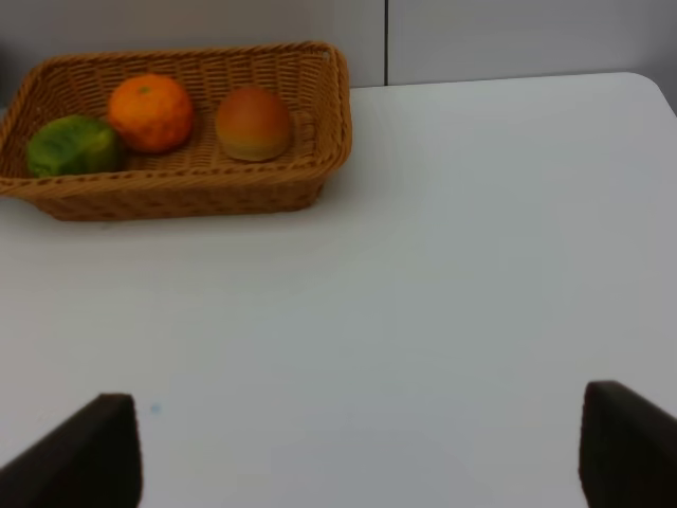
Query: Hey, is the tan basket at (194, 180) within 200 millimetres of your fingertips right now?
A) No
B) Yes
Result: A
